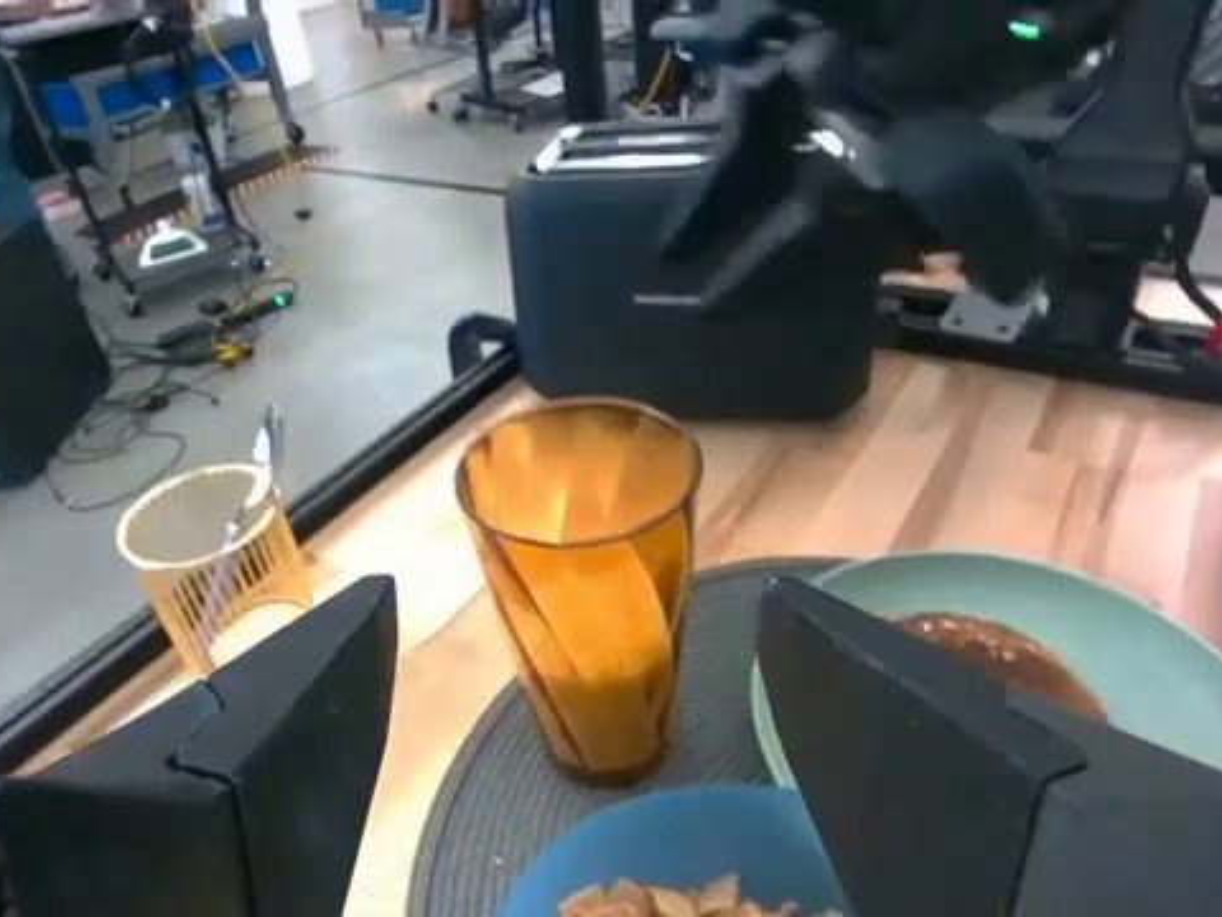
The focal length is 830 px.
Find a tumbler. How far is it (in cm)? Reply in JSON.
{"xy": [579, 574], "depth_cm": 27.9}
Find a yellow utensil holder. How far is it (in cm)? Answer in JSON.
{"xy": [202, 551], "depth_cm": 40.9}
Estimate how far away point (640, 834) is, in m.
0.286
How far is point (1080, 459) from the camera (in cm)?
49.8
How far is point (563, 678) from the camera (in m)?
0.321
